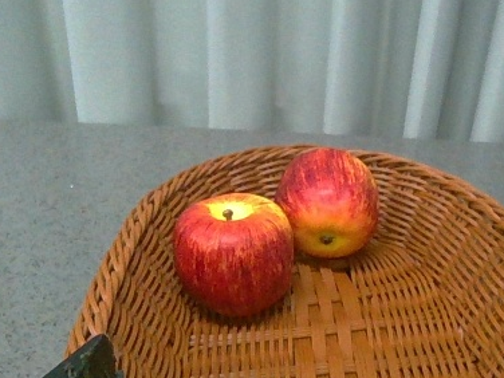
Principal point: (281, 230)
What is the vector from the point where the gripper's fingertips close together to the red apple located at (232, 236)? Camera axes: x forward, y left, z up. Unit: mm.
(192, 36, 18)
